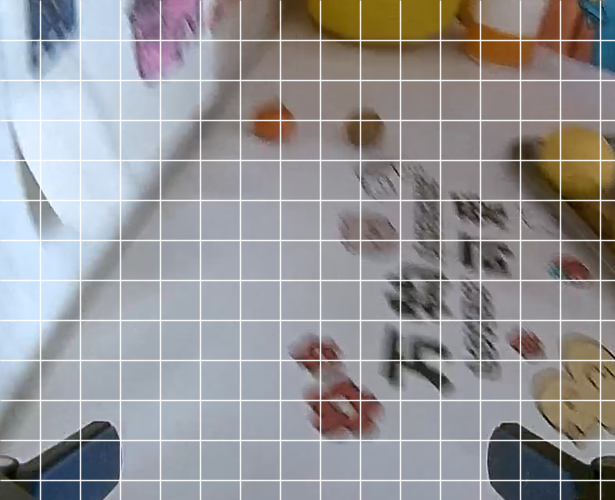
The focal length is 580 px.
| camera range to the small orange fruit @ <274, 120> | 40 cm |
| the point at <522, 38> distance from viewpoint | 55 cm |
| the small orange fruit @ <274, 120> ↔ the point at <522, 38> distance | 32 cm |
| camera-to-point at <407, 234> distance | 34 cm |
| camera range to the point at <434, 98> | 50 cm |
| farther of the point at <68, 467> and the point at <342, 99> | The point at <342, 99> |
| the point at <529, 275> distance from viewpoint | 32 cm |
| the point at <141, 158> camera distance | 29 cm |
